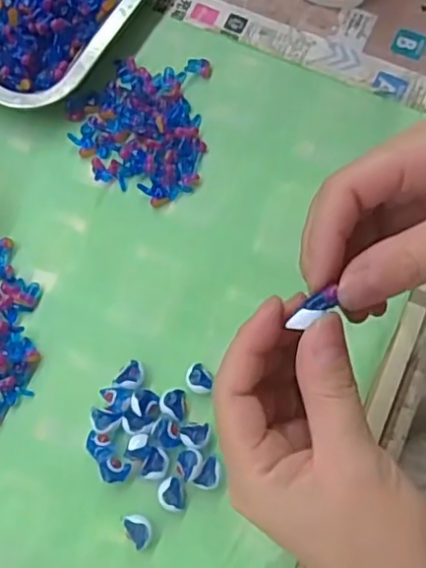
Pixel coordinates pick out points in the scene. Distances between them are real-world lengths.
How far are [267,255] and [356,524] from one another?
17.8 cm

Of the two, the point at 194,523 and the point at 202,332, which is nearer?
the point at 194,523

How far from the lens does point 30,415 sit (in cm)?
32.4

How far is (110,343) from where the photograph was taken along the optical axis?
338 mm

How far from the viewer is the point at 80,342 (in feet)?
1.108

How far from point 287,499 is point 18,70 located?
297 mm

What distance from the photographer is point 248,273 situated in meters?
0.357

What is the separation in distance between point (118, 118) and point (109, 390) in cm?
16.7

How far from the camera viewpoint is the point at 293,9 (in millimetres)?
415

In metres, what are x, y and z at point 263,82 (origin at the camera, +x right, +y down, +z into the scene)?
(0.030, -0.127, 0.396)

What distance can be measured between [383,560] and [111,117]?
0.924 feet

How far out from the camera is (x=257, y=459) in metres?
0.217

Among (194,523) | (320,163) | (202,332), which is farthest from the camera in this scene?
(320,163)

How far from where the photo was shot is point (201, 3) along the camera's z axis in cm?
41.4

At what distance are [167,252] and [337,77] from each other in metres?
0.159

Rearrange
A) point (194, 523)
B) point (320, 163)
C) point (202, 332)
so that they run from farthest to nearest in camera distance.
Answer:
point (320, 163) > point (202, 332) > point (194, 523)

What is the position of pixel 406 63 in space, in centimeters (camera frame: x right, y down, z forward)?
(12.0, -13.9, 40.6)

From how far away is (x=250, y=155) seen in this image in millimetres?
381

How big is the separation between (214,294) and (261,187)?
7.2 cm

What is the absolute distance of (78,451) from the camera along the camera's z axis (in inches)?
12.58

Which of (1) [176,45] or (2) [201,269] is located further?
(1) [176,45]

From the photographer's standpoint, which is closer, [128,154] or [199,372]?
[199,372]

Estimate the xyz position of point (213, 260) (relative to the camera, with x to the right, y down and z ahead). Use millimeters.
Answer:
(-1, -14, 358)
